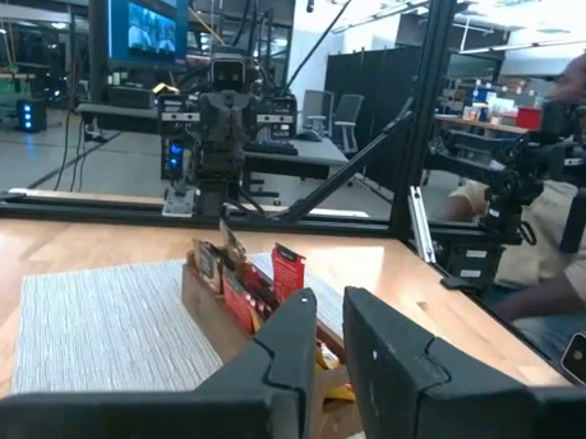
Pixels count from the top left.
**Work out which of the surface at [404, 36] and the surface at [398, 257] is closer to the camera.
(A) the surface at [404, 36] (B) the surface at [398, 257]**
B

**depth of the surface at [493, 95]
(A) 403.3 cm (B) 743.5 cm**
A

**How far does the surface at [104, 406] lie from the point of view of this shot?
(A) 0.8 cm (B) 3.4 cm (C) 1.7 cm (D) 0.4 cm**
B

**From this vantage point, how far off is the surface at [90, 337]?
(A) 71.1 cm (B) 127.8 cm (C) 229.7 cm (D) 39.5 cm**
D

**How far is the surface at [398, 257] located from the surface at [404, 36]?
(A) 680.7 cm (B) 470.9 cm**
B

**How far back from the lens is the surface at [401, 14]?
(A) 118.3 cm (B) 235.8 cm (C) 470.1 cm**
C

